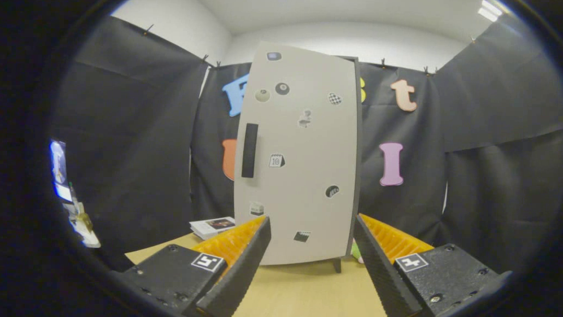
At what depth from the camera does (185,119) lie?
3.810 feet

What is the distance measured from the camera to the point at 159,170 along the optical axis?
1002 millimetres

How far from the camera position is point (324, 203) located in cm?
38.4

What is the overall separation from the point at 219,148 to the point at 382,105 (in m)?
1.149

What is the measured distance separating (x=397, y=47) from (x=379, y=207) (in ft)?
5.397

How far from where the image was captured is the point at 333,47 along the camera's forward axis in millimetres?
1324

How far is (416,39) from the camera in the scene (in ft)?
3.373

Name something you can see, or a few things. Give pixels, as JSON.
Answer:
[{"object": "wooden table", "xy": [304, 299]}]

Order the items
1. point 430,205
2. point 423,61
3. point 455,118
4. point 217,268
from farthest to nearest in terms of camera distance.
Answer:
point 423,61, point 430,205, point 455,118, point 217,268

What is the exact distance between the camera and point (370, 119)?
1.006 m

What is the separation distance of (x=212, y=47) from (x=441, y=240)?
2.992 metres

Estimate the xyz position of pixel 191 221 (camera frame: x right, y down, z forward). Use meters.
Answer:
(-0.718, 0.551, 1.192)

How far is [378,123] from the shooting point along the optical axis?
98.5 centimetres

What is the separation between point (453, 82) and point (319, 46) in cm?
125.8

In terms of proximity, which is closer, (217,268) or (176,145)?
(217,268)

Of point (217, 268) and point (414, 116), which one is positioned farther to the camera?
point (414, 116)

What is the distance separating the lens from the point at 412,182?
884 millimetres

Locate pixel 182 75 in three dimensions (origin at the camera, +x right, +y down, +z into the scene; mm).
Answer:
(-778, -691, 1064)
